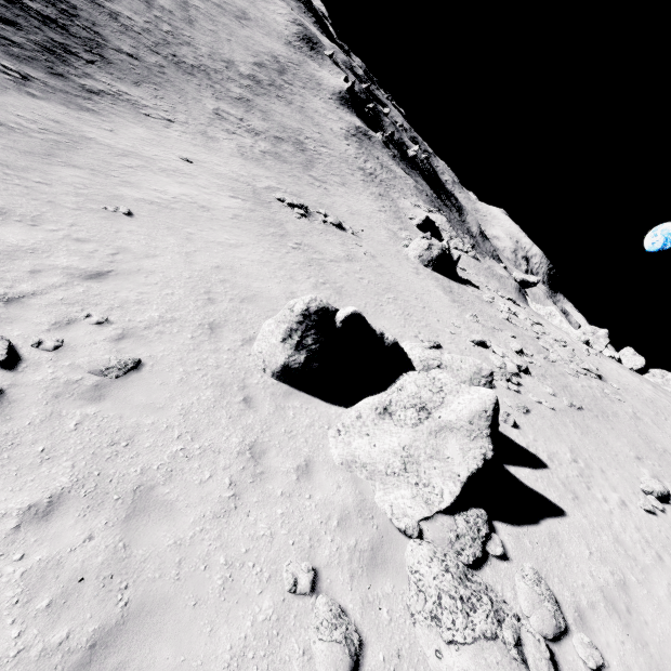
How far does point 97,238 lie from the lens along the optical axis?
10907 mm

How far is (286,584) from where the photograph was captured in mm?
5360

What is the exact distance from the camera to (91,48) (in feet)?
86.1

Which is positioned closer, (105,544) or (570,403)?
(105,544)

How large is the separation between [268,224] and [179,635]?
60.2ft

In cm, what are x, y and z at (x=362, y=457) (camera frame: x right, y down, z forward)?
(61, 277, 786)

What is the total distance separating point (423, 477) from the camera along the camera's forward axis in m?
7.69

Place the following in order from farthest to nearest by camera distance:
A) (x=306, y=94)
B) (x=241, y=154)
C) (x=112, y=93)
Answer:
1. (x=306, y=94)
2. (x=241, y=154)
3. (x=112, y=93)

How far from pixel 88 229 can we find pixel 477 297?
26973mm

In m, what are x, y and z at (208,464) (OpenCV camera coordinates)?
(-2.38, 2.42, 6.51)

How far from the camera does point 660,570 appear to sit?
8.71 meters

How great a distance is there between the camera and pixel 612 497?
34.8ft

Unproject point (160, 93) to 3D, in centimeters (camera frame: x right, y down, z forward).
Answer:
(-1502, -2084, 3005)

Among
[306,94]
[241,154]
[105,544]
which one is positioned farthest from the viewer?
[306,94]

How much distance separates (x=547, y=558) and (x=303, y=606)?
5868 millimetres

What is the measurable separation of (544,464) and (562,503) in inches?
56.6

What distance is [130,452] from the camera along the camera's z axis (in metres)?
6.08

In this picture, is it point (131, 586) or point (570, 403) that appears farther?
point (570, 403)

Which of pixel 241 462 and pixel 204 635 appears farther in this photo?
pixel 241 462

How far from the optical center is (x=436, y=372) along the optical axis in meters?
8.92

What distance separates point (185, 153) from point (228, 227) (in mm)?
11090

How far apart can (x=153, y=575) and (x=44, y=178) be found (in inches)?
541

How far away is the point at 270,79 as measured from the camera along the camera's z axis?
60.3 meters
